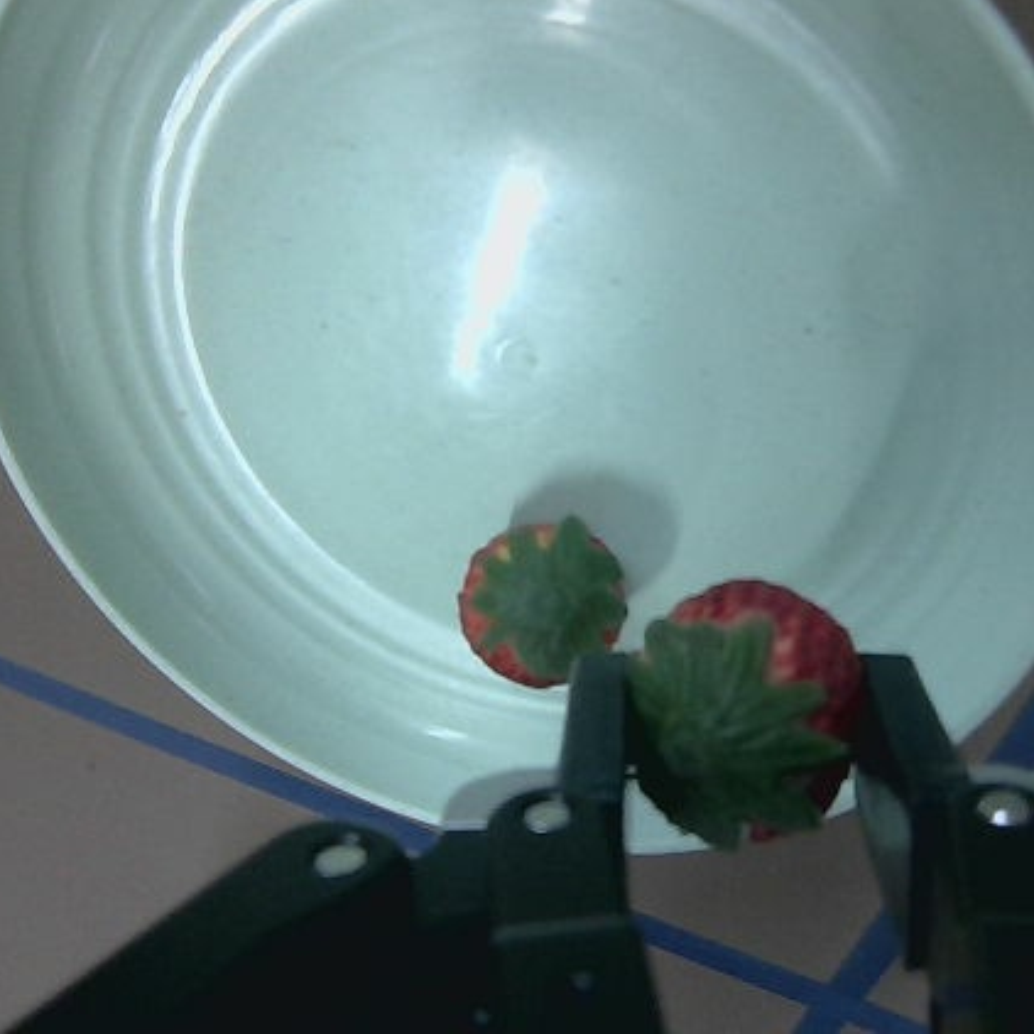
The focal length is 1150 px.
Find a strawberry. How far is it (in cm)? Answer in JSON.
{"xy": [542, 581], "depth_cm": 20.4}
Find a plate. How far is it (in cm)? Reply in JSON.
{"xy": [412, 207], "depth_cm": 19.7}
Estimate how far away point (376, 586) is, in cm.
23.7
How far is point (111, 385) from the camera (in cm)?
21.6
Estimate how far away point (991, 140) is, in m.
0.162
